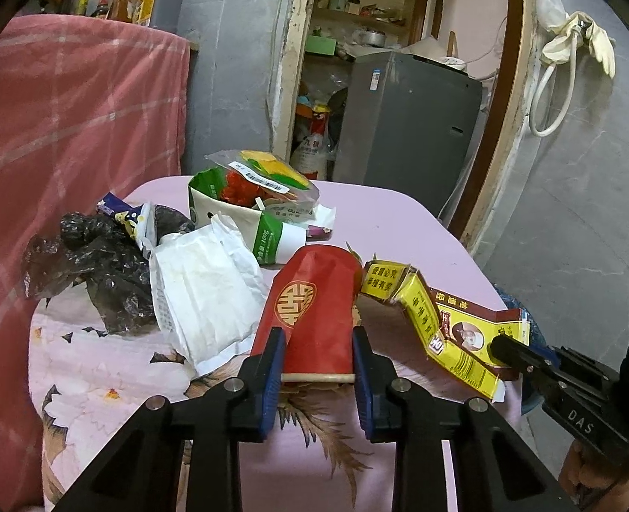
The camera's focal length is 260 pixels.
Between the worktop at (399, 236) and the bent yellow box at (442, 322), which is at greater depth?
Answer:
The worktop.
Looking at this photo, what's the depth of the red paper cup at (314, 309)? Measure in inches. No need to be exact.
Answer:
5 in.
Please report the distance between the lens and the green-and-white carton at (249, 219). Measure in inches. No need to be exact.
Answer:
8 in.
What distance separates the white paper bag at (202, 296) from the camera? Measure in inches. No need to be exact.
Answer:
6 in.
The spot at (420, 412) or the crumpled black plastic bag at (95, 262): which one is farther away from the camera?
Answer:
The crumpled black plastic bag at (95, 262).
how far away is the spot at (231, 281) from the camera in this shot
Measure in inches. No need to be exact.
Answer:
6 in.
